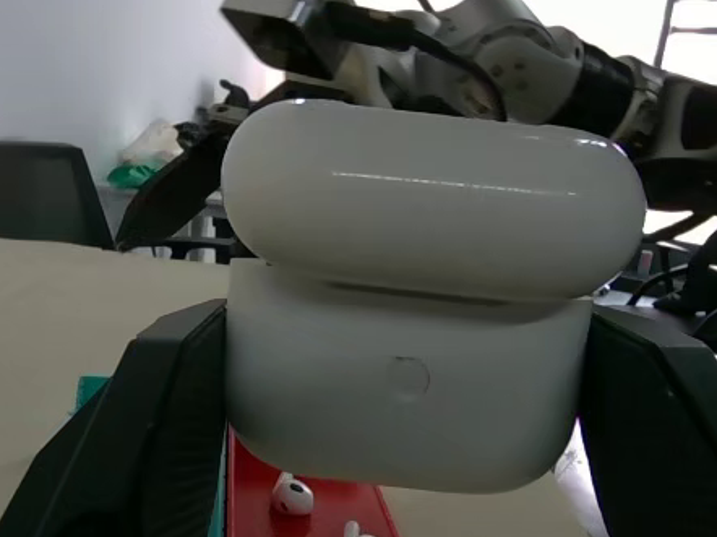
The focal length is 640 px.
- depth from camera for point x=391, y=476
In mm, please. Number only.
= 88
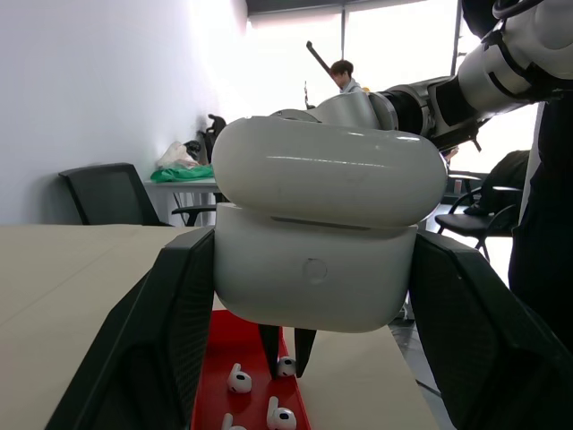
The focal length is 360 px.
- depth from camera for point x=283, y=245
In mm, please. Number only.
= 84
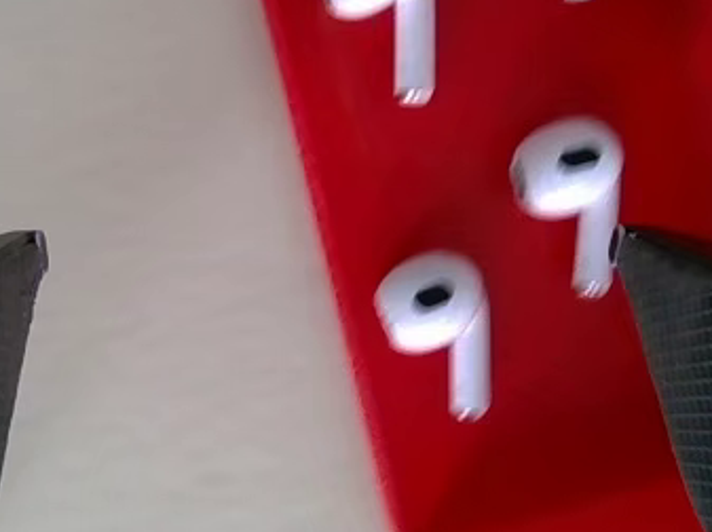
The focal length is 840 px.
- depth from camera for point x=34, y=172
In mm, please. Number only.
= 185
